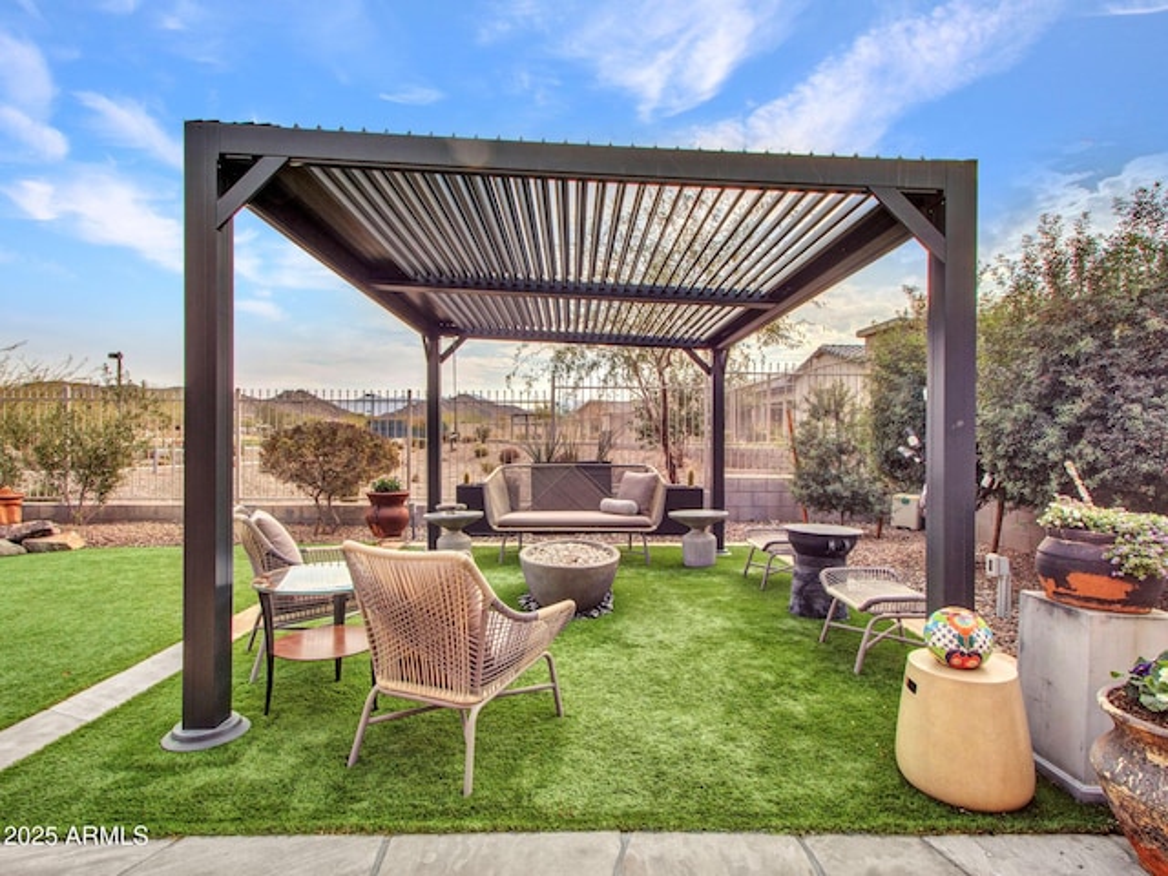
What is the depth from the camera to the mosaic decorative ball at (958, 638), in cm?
217.4
